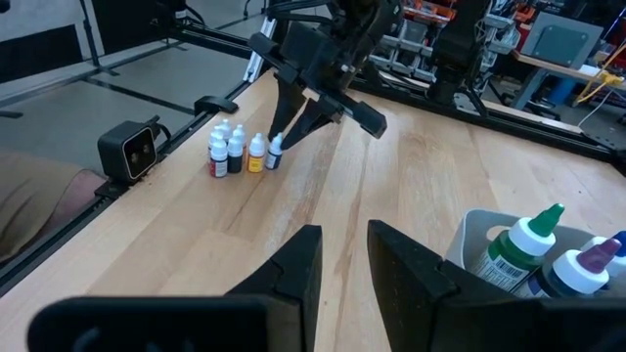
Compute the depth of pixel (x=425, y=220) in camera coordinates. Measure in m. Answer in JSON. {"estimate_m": 0.374}
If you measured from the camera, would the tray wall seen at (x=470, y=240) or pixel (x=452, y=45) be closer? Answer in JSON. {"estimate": "tray wall seen at (x=470, y=240)"}
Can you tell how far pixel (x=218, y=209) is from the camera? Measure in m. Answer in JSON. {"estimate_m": 0.321}
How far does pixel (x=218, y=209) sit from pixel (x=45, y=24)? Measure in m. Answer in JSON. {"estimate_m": 2.307}
